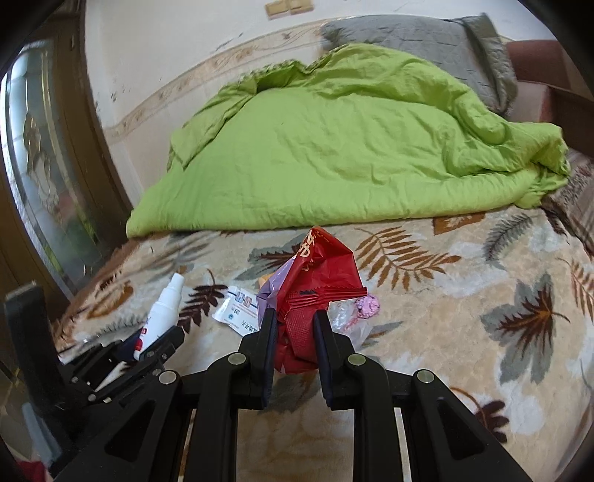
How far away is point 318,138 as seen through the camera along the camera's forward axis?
45.6 centimetres

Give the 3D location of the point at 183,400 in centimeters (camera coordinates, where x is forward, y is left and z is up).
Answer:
(6.0, 3.8, -5.0)

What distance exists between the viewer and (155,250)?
0.550 metres

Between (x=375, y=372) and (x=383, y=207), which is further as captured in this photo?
(x=383, y=207)

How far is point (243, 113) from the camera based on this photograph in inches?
20.47

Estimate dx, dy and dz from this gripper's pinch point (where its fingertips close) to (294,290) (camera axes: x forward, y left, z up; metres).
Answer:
(0.001, 0.000, 0.017)

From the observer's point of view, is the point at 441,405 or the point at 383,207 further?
the point at 383,207

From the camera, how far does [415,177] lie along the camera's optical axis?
38.9 centimetres

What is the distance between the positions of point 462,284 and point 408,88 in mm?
505

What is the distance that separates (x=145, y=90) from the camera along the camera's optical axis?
678mm

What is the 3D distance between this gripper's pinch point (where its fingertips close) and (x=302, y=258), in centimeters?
3.6

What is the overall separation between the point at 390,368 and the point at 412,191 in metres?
0.313

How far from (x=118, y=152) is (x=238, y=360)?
1.315 meters

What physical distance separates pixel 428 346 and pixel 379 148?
40.6cm

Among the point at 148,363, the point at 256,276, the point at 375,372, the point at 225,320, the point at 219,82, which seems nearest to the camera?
the point at 375,372

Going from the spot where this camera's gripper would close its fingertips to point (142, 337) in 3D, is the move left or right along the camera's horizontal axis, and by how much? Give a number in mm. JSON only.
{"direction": "left", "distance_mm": 134}

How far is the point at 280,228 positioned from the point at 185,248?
232 millimetres

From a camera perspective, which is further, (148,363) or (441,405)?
(148,363)

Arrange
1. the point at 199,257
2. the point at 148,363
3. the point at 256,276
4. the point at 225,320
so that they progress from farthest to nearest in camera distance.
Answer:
1. the point at 199,257
2. the point at 256,276
3. the point at 225,320
4. the point at 148,363

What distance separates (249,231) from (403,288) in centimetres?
34.6

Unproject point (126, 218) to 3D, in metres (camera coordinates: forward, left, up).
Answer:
(0.945, 0.867, 0.198)

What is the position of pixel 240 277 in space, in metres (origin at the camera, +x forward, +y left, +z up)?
(0.359, 0.085, -0.034)

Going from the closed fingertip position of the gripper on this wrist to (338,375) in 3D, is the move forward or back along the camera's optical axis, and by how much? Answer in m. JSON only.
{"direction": "back", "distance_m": 0.057}

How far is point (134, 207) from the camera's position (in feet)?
3.210

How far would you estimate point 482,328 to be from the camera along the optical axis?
0.563ft

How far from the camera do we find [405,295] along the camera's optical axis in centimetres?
24.7

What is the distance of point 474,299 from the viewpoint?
20.4 centimetres
